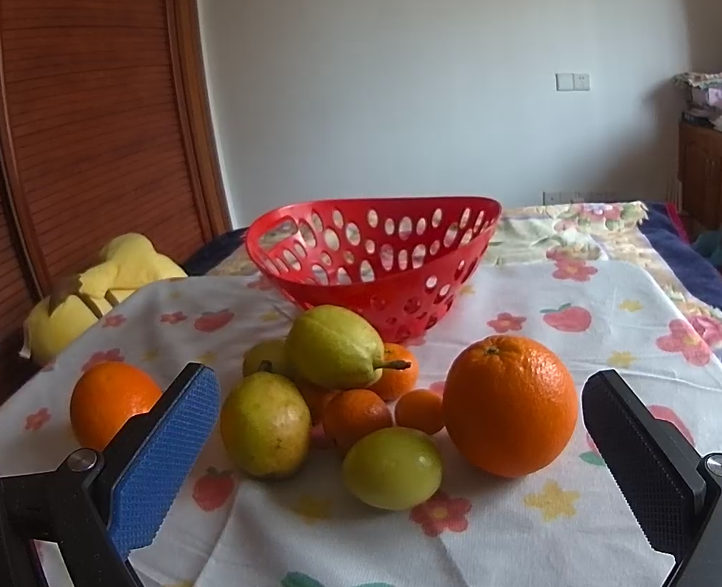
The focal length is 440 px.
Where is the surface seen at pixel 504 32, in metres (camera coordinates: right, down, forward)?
(0.666, -1.225, 1.729)

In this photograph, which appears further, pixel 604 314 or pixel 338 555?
pixel 604 314

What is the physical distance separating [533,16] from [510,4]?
0.122 m

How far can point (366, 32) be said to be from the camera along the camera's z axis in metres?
1.886

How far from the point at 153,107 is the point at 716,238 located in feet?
6.997

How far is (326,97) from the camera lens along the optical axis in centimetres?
210.0

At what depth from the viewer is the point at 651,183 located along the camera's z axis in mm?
1873

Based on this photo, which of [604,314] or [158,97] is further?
[158,97]

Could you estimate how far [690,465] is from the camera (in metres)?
0.060

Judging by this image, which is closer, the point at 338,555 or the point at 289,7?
the point at 338,555

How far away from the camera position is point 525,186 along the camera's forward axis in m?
2.077

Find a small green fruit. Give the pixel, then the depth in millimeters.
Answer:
(392, 466), 221 millimeters

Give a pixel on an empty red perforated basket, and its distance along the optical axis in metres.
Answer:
(374, 254), 0.517 metres

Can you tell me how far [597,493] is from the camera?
215 mm

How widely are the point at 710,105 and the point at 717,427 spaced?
1.981m

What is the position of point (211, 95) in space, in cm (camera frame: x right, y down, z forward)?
(-88.1, -110.2, 223.2)

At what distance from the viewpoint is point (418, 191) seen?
222.7 centimetres

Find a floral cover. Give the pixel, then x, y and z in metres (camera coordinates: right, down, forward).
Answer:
(585, 233), at (0.677, -0.171, 1.199)

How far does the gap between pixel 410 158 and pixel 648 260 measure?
141.2cm

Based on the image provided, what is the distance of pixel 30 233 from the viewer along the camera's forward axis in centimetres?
77.4
